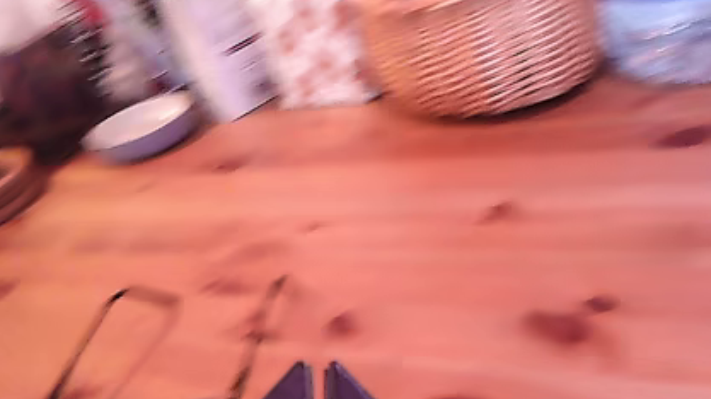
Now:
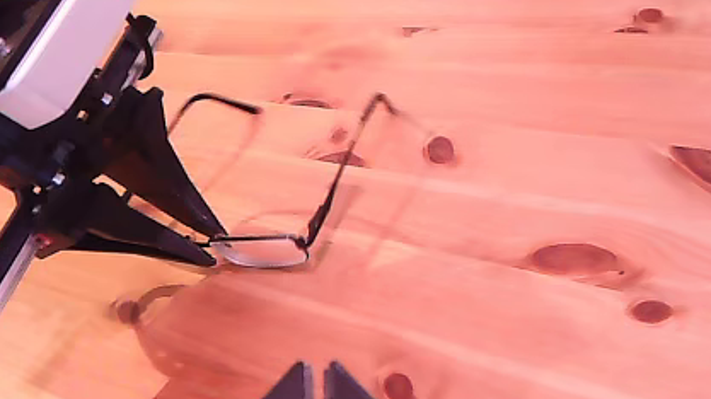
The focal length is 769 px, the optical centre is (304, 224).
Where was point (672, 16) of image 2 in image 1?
[520, 208]
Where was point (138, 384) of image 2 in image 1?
out of view
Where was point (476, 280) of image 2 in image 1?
out of view
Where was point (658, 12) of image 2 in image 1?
[509, 206]
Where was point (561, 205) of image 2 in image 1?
[443, 365]
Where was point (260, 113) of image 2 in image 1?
[182, 301]
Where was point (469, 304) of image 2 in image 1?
out of view
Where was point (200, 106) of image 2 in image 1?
[129, 300]
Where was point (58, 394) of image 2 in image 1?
out of view
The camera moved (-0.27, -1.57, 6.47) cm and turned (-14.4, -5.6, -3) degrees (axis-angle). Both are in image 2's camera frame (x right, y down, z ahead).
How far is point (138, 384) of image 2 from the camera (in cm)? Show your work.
Same point in image 1: out of view, so can't triangulate
Depth by eye ~ 36.6 cm
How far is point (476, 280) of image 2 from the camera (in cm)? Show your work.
Same point in image 1: out of view, so can't triangulate
Depth by eye ~ 34.6 cm
